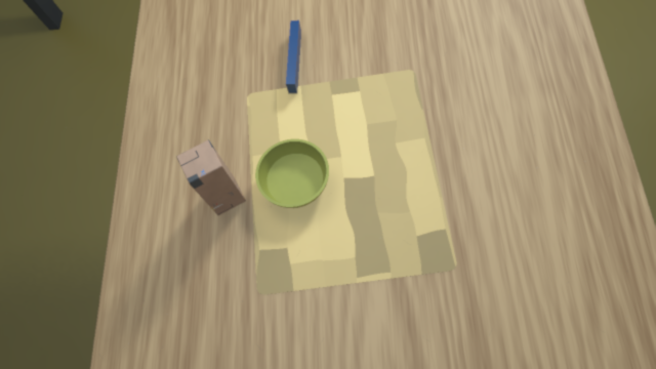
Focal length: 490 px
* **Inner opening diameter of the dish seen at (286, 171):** 8.7 centimeters
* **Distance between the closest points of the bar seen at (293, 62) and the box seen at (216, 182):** 14.5 centimeters
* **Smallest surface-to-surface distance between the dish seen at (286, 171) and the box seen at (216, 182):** 2.2 centimeters
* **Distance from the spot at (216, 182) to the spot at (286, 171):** 10.9 centimeters
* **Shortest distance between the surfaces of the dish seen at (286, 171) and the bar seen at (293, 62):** 8.8 centimeters
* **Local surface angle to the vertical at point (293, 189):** 90°
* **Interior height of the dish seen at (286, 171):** 2.2 centimeters
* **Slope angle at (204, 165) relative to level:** 0°
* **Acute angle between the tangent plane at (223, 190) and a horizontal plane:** 90°
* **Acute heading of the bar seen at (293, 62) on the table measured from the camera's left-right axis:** 88°
